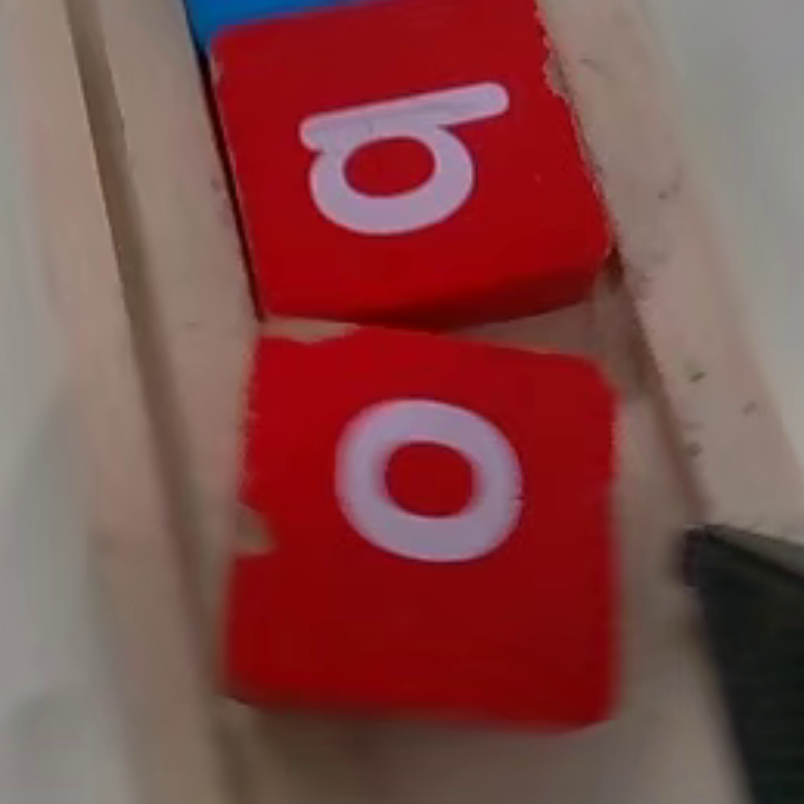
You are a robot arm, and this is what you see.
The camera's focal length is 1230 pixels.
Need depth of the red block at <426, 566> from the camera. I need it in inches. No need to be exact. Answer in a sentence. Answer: The camera sees the red block at <426, 566> at a depth of 4 in.
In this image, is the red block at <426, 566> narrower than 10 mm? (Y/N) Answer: N.
